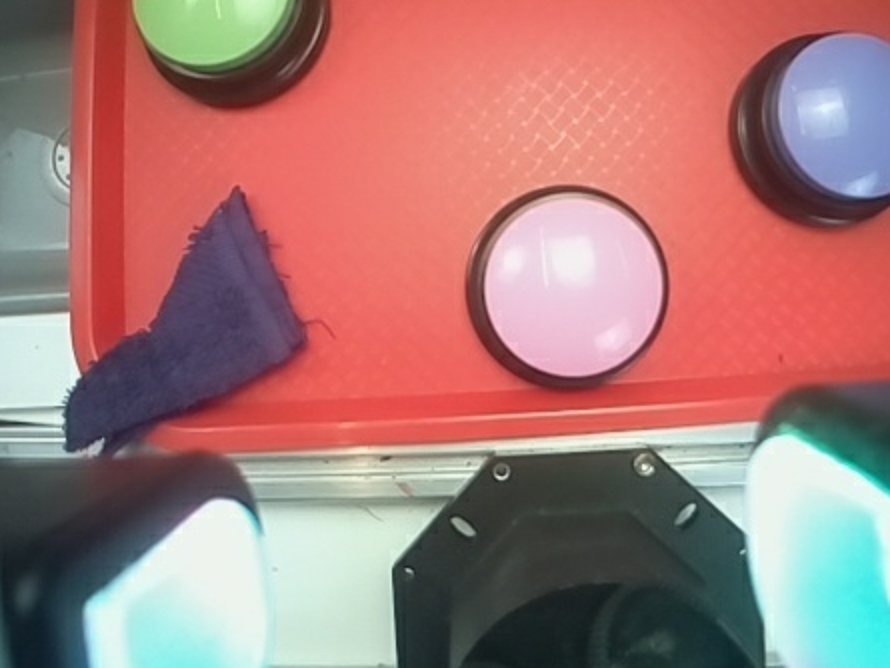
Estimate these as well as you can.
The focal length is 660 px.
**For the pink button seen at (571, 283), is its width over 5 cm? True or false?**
True.

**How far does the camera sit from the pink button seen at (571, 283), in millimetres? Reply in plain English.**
The pink button seen at (571, 283) sits 268 mm from the camera.

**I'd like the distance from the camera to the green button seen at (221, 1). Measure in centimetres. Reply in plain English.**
In this image, the depth of the green button seen at (221, 1) is roughly 27.4 cm.

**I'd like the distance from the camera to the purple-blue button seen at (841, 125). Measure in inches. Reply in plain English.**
The purple-blue button seen at (841, 125) has a depth from the camera of 10.8 in.

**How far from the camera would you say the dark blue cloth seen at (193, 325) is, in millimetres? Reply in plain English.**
The camera is separated from the dark blue cloth seen at (193, 325) by 283 mm.

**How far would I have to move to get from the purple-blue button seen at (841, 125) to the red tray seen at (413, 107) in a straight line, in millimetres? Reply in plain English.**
The red tray seen at (413, 107) lies at a distance from the purple-blue button seen at (841, 125) of about 187 mm.

